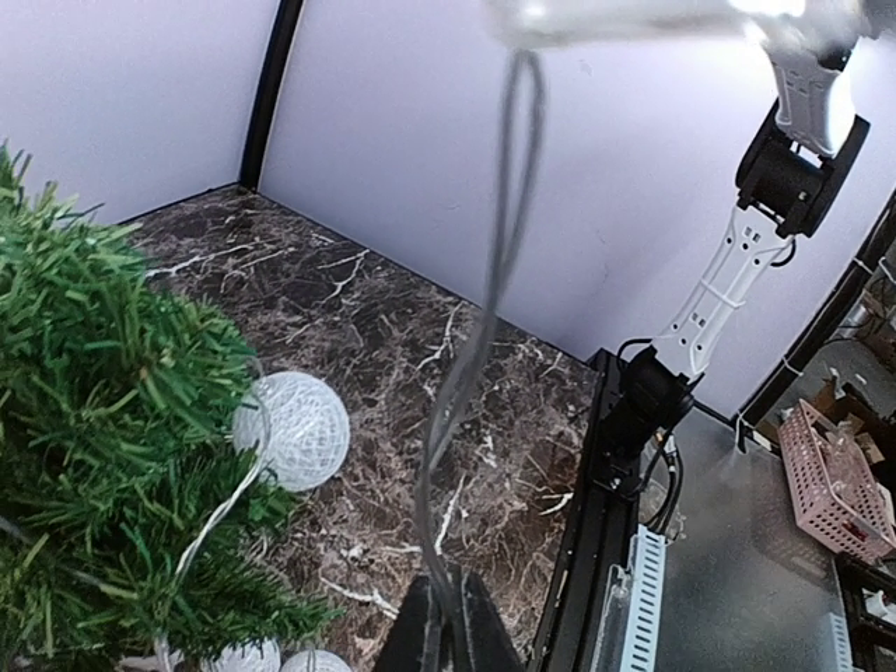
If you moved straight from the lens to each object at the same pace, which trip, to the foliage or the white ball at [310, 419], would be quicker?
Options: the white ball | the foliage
the foliage
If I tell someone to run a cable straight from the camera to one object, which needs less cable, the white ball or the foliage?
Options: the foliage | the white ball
the foliage
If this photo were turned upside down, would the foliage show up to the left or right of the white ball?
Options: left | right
right
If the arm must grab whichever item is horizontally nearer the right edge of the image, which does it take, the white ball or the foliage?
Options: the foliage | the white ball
the white ball
